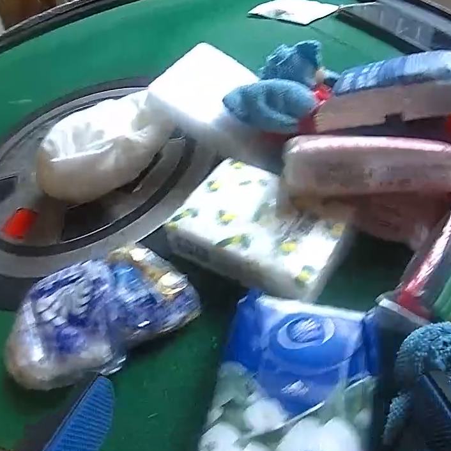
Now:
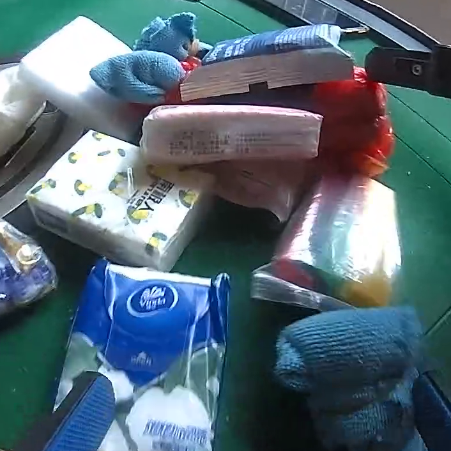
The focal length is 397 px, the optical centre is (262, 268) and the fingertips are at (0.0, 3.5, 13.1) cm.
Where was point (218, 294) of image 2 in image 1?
[370, 328]
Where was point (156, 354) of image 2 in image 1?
[310, 385]
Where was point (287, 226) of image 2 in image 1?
[415, 257]
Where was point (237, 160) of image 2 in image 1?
[380, 193]
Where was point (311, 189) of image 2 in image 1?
[441, 221]
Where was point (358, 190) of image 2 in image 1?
out of view
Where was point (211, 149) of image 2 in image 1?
[357, 182]
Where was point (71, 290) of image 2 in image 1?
[215, 319]
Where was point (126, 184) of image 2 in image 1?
[271, 216]
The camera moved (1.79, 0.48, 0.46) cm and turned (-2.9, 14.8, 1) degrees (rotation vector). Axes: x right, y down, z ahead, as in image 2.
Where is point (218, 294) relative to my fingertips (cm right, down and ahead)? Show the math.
Match in image 1: (370, 328)
Lens distortion: too large to triangulate
Estimated depth ≈ 13.6 cm
Right of the camera = (x − centre x) × depth / focal length = (218 − 262) × 13.6 / 397 = -1.5 cm
Down from the camera = (y − centre y) × depth / focal length = (294 − 268) × 13.6 / 397 = 0.9 cm
From the fingertips = (right, down, depth) − fingertips = (-1.5, 0.9, 13.6) − (0.0, 3.5, 13.1) = (-1.5, -2.6, 0.5) cm
Between the fingers? no
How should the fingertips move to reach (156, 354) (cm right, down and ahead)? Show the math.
Match in image 1: (310, 385)
Lens distortion: too large to triangulate
Estimated depth ≈ 12.1 cm
Right of the camera ≈ -3.4 cm
Down from the camera ≈ 2.8 cm
From the fingertips = (right, down, depth) − fingertips = (-3.4, 2.8, 12.1) − (0.0, 3.5, 13.1) = (-3.4, -0.7, -1.0) cm
Between the fingers? maybe
